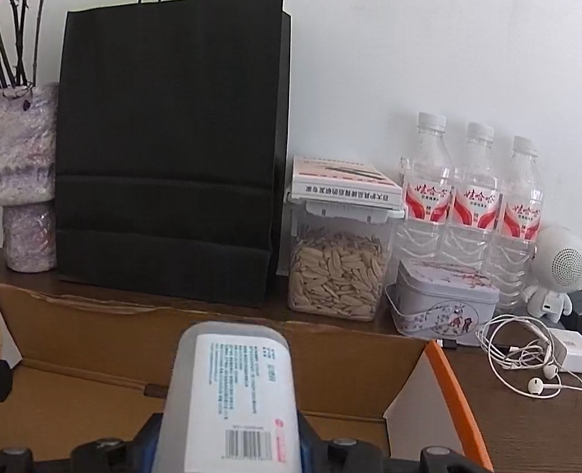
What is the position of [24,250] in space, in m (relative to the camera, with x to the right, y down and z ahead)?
(-0.332, 0.006, 0.470)

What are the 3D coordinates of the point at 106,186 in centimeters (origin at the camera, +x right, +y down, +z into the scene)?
(-19.8, -6.1, 44.0)

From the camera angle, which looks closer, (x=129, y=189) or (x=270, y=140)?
(x=270, y=140)

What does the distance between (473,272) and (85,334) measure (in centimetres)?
39.5

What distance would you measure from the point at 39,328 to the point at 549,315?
1.886 feet

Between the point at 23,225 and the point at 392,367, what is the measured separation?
0.456 metres

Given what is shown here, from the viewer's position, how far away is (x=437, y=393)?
225mm

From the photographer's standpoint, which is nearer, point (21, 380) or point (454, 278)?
point (21, 380)

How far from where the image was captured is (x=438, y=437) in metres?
0.200

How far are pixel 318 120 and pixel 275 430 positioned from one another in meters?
0.456

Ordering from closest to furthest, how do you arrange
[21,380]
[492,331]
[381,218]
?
1. [21,380]
2. [381,218]
3. [492,331]

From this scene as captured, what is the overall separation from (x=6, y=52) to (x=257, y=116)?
1.191 feet

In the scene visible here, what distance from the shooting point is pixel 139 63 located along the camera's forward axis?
41.1 cm

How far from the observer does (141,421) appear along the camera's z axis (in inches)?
9.96

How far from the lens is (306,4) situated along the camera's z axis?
47.8 centimetres

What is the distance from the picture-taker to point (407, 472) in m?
0.084

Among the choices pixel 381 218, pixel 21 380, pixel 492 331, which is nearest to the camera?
pixel 21 380

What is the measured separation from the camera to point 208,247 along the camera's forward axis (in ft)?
1.447

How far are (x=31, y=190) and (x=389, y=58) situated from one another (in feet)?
1.484

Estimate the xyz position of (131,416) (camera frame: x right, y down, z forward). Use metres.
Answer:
(-0.105, 0.118, 0.255)

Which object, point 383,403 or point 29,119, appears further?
point 29,119

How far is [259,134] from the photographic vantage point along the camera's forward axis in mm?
408

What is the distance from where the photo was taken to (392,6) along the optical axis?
0.469 meters
